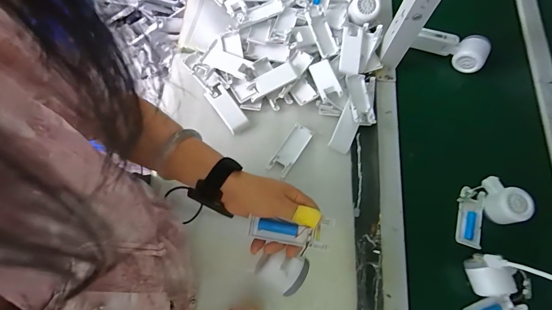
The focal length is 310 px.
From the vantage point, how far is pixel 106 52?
83.1 centimetres

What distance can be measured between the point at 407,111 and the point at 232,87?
1.470ft

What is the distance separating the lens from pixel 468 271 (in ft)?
1.673

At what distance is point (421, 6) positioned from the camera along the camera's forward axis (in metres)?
0.500

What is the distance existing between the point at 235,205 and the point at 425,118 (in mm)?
590

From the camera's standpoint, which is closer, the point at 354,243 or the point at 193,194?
the point at 193,194

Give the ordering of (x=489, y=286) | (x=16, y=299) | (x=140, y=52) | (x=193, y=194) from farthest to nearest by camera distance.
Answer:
1. (x=140, y=52)
2. (x=489, y=286)
3. (x=193, y=194)
4. (x=16, y=299)

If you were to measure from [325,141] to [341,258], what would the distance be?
0.676 ft

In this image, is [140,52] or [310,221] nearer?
[310,221]

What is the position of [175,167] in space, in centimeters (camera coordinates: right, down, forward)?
(-12.3, 1.5, 38.2)

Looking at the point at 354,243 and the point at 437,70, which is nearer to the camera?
the point at 354,243

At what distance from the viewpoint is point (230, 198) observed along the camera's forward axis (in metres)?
0.378

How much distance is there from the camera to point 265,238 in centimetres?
39.0

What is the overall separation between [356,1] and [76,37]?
0.719m

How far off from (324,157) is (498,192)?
30.5 centimetres

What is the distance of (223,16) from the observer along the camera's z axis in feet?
2.171

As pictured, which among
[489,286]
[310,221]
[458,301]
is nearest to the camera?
[310,221]

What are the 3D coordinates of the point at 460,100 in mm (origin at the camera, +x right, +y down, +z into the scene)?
(430, -128, 733)

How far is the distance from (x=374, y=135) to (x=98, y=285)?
49.0 cm

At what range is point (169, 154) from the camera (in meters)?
0.384

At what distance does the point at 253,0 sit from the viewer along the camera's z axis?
63.9 cm

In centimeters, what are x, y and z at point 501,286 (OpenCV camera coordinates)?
(34.3, 19.9, 47.6)

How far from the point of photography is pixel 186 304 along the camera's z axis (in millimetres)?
414
